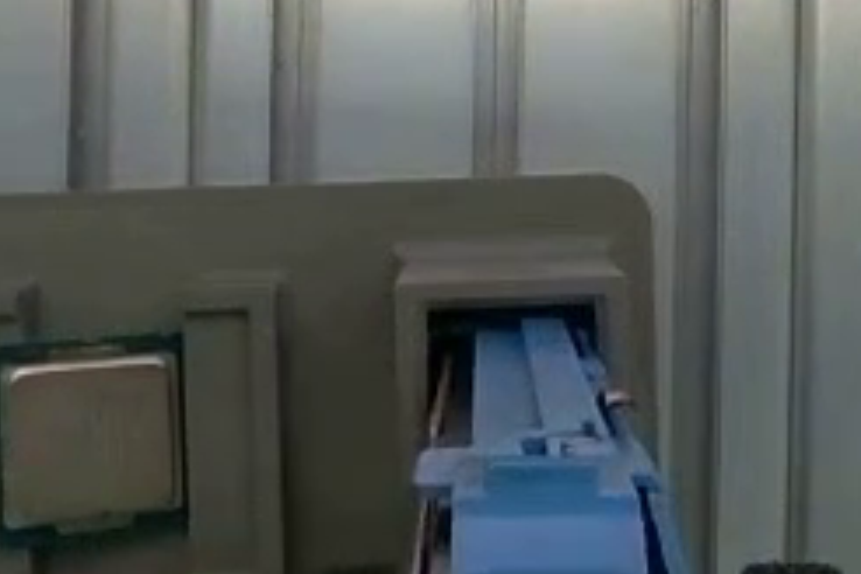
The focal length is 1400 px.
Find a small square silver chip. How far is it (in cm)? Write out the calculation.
Position in the image: (85, 425)
Edges: (0, 447), (175, 440)
Apparent size = √((175 - 0)² + (447 - 440)²) = 175 px
Actual size ≈ 3.1 cm
Distance = focal length × actual size / apparent size = 1400 × 3.1 / 175 = 24.8 cm
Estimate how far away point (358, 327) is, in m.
0.262
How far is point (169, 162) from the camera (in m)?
0.273
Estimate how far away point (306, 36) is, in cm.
27.6
